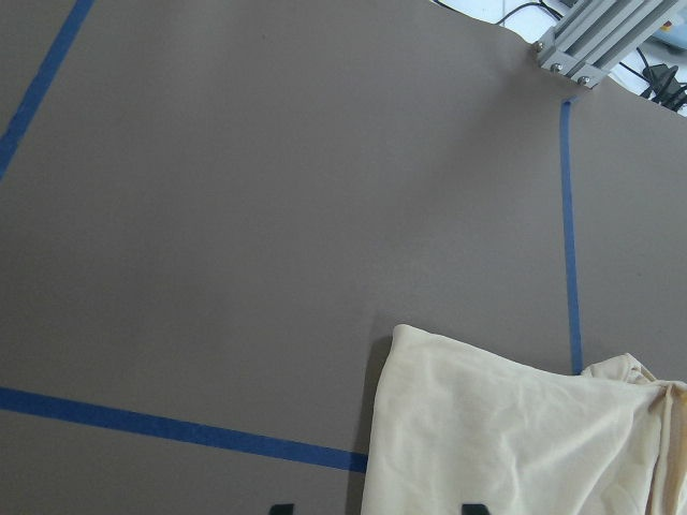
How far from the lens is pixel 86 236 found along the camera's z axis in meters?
0.28

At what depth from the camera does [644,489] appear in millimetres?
334

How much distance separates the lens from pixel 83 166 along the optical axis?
0.965 ft

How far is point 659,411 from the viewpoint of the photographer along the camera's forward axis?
0.36 m

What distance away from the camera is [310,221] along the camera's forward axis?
332 mm

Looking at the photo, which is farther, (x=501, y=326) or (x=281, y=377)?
(x=501, y=326)

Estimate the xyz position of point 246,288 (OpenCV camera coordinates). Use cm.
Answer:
(-5.9, 1.7, 30.1)

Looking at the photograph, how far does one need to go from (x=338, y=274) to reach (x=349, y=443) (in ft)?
0.34

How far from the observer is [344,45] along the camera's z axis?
0.40m

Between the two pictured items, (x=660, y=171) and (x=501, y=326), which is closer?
(x=501, y=326)

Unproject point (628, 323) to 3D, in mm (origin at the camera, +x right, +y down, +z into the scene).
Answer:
(226, 50, 397)

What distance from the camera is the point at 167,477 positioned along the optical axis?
0.25 metres

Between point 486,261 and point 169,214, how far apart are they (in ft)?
0.74

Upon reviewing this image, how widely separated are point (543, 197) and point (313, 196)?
0.661 ft

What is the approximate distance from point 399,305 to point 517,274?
0.347 ft

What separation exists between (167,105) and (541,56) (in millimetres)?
347

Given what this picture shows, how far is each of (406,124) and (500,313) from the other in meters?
0.16

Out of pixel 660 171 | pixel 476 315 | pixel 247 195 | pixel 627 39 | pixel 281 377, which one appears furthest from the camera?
pixel 660 171

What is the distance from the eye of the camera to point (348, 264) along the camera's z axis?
330mm

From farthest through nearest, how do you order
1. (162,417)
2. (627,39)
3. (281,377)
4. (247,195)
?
(627,39) → (247,195) → (281,377) → (162,417)

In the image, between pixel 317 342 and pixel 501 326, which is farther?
pixel 501 326

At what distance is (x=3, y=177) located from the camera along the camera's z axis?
27.7 cm

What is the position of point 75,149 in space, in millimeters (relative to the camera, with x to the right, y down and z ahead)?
(-159, -66, 296)
